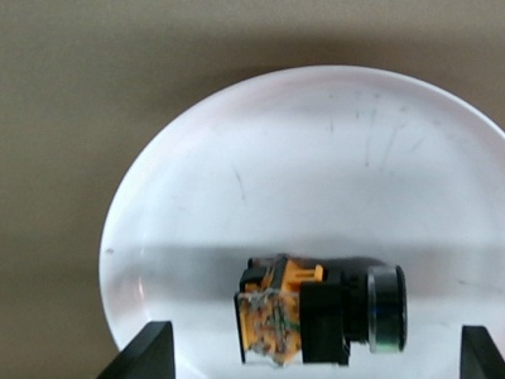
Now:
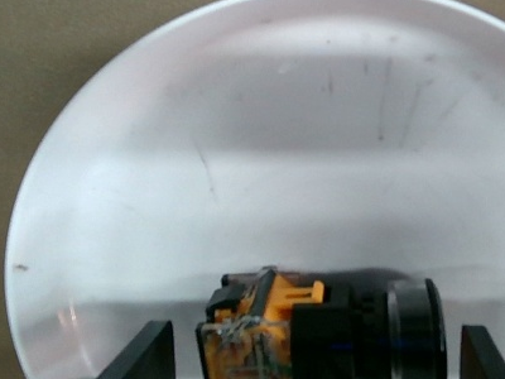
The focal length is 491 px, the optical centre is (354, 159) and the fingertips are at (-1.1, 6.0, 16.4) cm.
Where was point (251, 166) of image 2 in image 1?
[272, 181]
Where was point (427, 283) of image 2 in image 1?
[397, 269]
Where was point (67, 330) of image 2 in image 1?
[136, 295]
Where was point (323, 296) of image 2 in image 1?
[322, 276]
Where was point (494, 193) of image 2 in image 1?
[447, 204]
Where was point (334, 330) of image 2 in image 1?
[330, 300]
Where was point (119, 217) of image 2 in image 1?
[175, 215]
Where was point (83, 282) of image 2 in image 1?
[148, 260]
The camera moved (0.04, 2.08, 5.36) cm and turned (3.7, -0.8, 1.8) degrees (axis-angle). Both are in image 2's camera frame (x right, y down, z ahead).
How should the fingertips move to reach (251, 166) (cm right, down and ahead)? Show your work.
In image 1: (272, 181)
Lens distortion: small
With the camera's turn undone = (272, 181) rotated by (-3.7, 0.8, -1.8) degrees = (280, 215)
Disparity in y = 215 - 166 = 49 px
Pixels from centre = 215 - 159 = 56 px
Depth = (focal length × move down - pixels from centre × move ahead) / disparity = (491 × 2.08 - 56 × 5.36) / 49 = (1021.28 - 300.16) / 49 = 721.12 / 49 = 14.7 cm
Right of the camera = (x - centre x) × depth / focal length = (251 - 354) × 14.7 / 491 = -3.1 cm
Down from the camera = (y - centre y) × depth / focal length = (166 - 159) × 14.7 / 491 = 0.2 cm
From the fingertips = (right, down, depth) - fingertips = (-3.1, 0.2, 14.7) - (-1.1, 6.0, 16.4) = (-2.0, -5.8, -1.7) cm
Between the fingers? no
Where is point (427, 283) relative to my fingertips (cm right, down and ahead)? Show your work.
In image 1: (397, 269)
Lens distortion: small
With the camera's turn undone = (397, 269) rotated by (-3.7, 0.8, -1.8) degrees = (409, 301)
Disparity in x = 409 - 427 = -18 px
Pixels from centre = 409 - 354 = 55 px
Depth = (focal length × move right - pixels from centre × move ahead) / disparity = (491 × 0.04 - 55 × 5.36) / (-18) = (19.64 - 294.8) / (-18) = -275.16 / (-18) = 15.3 cm
Right of the camera = (x - centre x) × depth / focal length = (427 - 354) × 15.3 / 491 = 2.3 cm
Down from the camera = (y - centre y) × depth / focal length = (283 - 159) × 15.3 / 491 = 3.9 cm
From the fingertips = (right, down, depth) - fingertips = (2.3, 3.9, 15.3) - (-1.1, 6.0, 16.4) = (3.4, -2.1, -1.1) cm
Between the fingers? no
